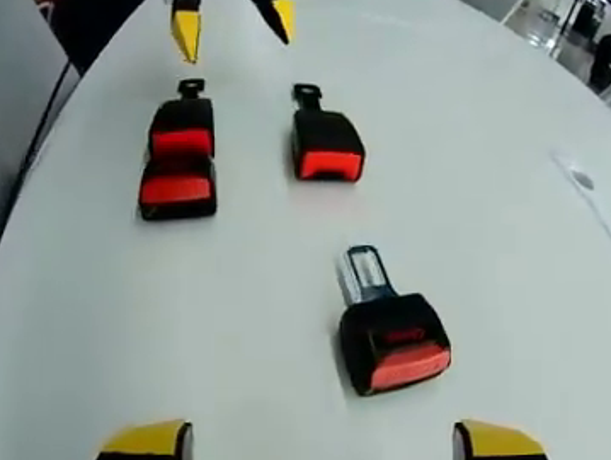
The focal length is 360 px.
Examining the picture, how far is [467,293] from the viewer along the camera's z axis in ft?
0.747

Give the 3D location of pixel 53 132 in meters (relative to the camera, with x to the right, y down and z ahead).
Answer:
(-0.254, -0.108, 0.293)

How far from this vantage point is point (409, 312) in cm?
17.8

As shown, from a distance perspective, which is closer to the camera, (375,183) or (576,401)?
(576,401)

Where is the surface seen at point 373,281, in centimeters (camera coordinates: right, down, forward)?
(4.0, 3.0, 20.9)

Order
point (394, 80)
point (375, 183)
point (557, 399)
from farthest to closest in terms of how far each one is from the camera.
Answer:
point (394, 80)
point (375, 183)
point (557, 399)

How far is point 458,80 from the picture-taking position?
490mm

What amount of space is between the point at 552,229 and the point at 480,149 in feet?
0.390

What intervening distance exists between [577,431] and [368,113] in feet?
1.140

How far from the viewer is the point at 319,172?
26.1cm

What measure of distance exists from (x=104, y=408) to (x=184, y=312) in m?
0.071

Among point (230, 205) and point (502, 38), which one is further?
point (502, 38)

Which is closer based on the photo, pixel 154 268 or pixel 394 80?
pixel 154 268

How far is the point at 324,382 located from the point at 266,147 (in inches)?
7.84

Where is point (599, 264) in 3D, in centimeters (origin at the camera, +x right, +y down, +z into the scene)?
(30.2, 2.4, 28.0)

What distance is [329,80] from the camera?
40.6cm

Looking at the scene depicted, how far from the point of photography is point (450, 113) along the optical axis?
405 mm

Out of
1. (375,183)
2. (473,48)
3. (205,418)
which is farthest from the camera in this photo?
(473,48)

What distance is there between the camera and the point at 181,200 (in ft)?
0.718

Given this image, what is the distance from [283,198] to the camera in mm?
261

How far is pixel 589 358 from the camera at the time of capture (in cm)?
20.4

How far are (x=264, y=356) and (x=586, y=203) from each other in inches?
16.62

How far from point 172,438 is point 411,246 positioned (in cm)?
20.5
